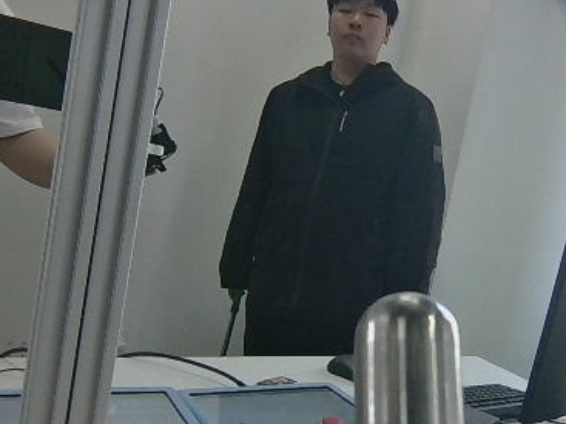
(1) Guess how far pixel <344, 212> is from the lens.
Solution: 1633 millimeters.
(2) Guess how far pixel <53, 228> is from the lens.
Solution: 564 millimeters.
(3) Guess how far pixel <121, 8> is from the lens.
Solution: 560 millimeters.
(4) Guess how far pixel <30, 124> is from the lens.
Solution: 1623 millimeters.
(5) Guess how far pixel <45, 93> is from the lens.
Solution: 1156 millimeters.
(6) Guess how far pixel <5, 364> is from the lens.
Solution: 1238 millimeters.
